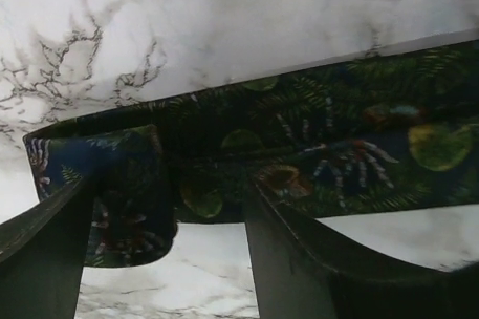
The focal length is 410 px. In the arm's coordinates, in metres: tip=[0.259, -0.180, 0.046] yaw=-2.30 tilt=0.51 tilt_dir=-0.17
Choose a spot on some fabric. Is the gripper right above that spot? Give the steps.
Fabric: at (409, 131)
Where the gripper would land: (169, 181)
Offset right in the image ≈ 0.079 m
Offset up in the image ≈ 0.024 m
Image right, in the arm's axes = (cos(yaw), sin(yaw)) = (cos(-2.30), sin(-2.30)) = (-0.666, -0.746)
Image up, in the arm's axes = (-sin(yaw), cos(yaw)) = (0.746, -0.666)
Move = offset right × image right + offset up × image up = 0.079 × (-0.666, -0.746) + 0.024 × (0.746, -0.666) = (-0.035, -0.075) m
New position = tip + move = (0.259, -0.180) + (-0.035, -0.075) = (0.224, -0.255) m
Distance to move = √((-0.035)² + (-0.075)²) = 0.083 m
Lined up (within 0.02 m)? 0.083 ≥ 0.02, so no
